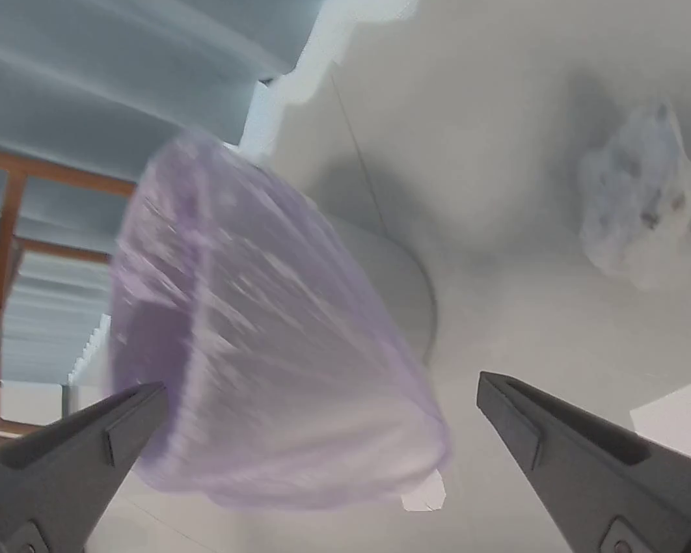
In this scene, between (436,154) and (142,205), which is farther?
(436,154)

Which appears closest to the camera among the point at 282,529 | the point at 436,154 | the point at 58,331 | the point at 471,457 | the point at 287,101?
the point at 471,457

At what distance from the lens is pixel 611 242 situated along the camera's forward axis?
192 mm

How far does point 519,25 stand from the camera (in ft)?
0.891

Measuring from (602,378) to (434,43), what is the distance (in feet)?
1.286

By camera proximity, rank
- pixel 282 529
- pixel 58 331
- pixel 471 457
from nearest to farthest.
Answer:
pixel 471 457 → pixel 282 529 → pixel 58 331

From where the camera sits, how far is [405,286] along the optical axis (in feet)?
0.978

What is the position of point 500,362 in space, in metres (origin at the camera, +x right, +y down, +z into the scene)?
(0.133, 0.076, 0.279)

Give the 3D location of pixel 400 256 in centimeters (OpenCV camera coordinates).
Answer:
(5.3, -1.8, 32.3)

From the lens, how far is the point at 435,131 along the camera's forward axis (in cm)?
33.8

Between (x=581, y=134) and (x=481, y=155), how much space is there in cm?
9.5

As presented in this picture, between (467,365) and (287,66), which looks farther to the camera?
(287,66)

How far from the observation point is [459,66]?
1.049 feet

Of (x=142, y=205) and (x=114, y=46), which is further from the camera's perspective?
(x=114, y=46)

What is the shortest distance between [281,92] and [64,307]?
126.0cm

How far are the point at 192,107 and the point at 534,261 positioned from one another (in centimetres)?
58.6

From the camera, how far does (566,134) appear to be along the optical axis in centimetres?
24.7

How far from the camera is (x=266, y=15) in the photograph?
40.3 cm

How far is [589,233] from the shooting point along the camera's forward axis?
0.711 feet

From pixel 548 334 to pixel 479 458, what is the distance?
0.126 meters

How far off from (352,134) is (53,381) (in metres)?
3.552

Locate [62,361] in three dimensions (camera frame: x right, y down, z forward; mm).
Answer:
(-1934, 664, 1883)

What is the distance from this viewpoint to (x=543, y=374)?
0.830ft
